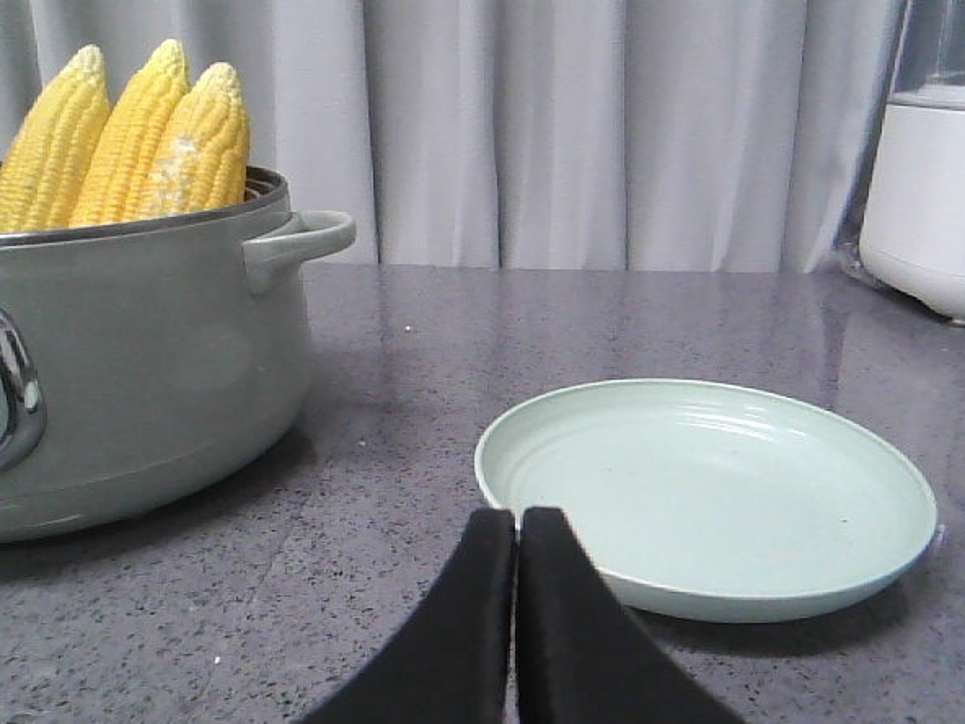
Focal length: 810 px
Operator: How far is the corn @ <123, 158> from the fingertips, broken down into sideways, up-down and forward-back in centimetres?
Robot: 20.7 centimeters left; 1.8 centimeters up; 34.9 centimeters forward
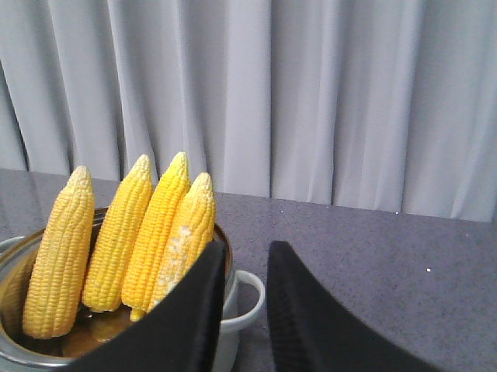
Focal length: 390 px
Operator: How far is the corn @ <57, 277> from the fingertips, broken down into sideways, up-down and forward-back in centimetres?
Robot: 18.9 centimeters left; 16.7 centimeters down; 23.1 centimeters forward
